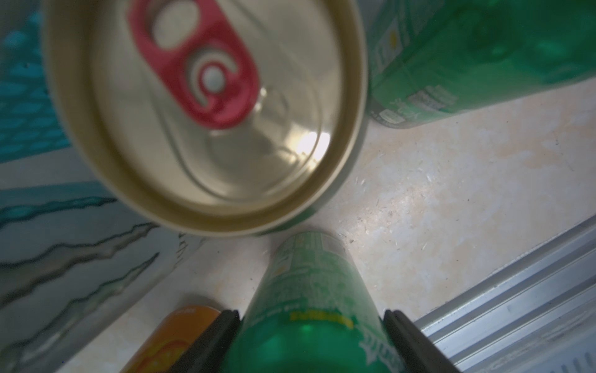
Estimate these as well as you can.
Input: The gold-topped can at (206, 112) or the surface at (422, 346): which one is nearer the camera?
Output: The gold-topped can at (206, 112).
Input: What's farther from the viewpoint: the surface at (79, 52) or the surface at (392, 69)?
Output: The surface at (392, 69).
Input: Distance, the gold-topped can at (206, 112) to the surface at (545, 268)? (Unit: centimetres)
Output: 26.5 cm.
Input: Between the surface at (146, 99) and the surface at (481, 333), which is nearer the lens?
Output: The surface at (146, 99).
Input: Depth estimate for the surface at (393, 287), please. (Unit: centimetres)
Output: 17.0 cm.
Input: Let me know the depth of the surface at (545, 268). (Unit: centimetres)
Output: 17.2 cm.
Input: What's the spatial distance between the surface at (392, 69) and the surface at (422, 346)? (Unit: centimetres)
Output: 9.8 cm.
